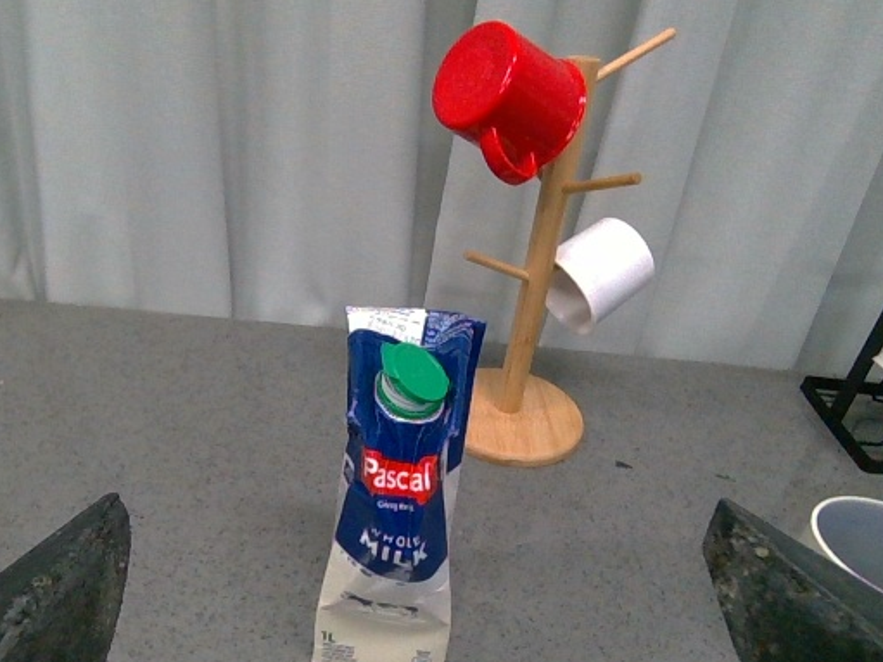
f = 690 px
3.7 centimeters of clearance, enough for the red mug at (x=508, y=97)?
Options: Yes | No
No
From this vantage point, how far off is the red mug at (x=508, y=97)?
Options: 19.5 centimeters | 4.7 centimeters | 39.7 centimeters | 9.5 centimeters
39.7 centimeters
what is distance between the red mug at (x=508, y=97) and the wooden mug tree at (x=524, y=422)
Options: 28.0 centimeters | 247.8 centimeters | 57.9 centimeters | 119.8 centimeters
28.0 centimeters
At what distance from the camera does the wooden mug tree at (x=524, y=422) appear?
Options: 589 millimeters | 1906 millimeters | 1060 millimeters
589 millimeters
